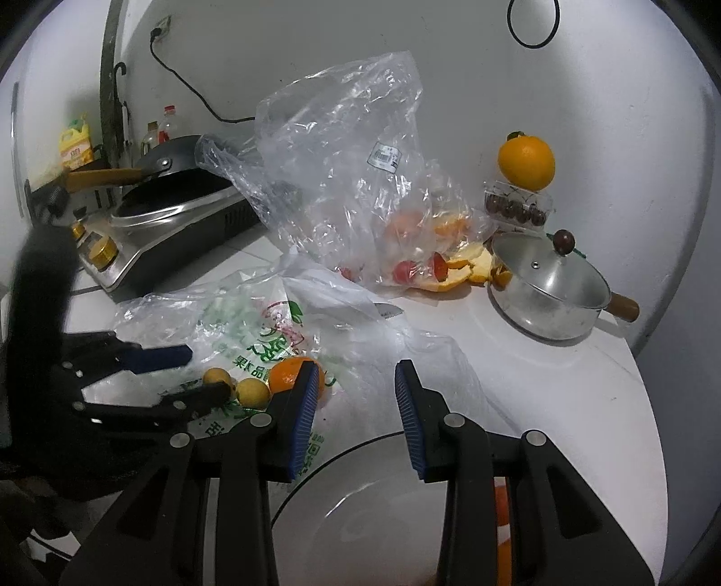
the point at (374, 387) camera range	21 cm
d(the point at (179, 203), the point at (429, 194))	33 cm
direct distance the point at (149, 142)–the point at (456, 307)	90 cm
sensor-to-point at (429, 194) distance	29 cm
the point at (192, 194) distance from lens	34 cm
the point at (143, 434) depth	9 cm
sensor-to-point at (179, 203) distance	31 cm
further back: the point at (456, 307) or the point at (149, 142)	The point at (149, 142)
